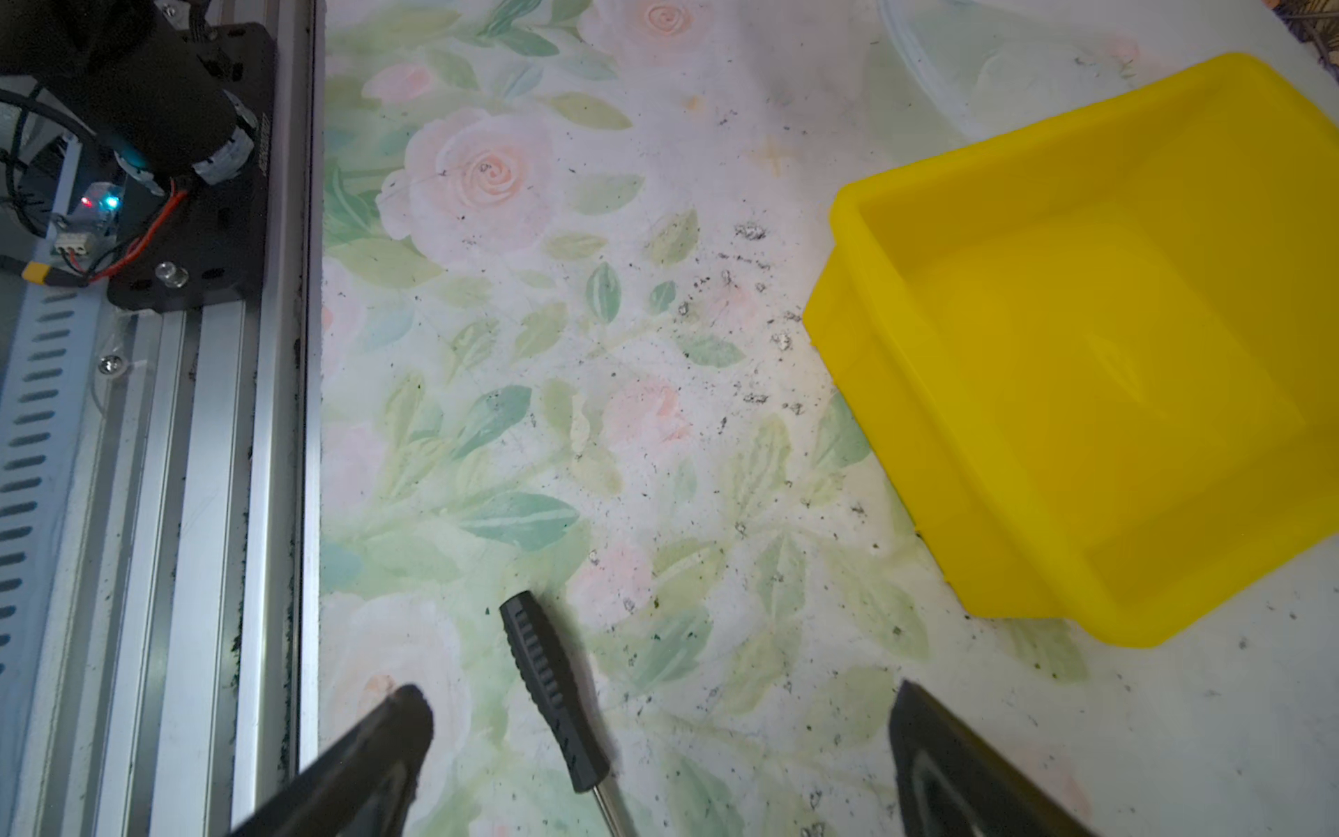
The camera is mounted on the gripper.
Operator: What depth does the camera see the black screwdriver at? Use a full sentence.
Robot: Measured from the camera, the black screwdriver is 18.4 centimeters away.
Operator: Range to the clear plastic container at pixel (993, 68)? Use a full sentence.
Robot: From the viewpoint of this photo, the clear plastic container at pixel (993, 68) is 33.0 centimeters away.
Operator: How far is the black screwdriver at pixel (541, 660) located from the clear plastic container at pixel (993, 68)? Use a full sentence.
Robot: Taking depth into account, the black screwdriver at pixel (541, 660) and the clear plastic container at pixel (993, 68) are 45.5 centimeters apart.
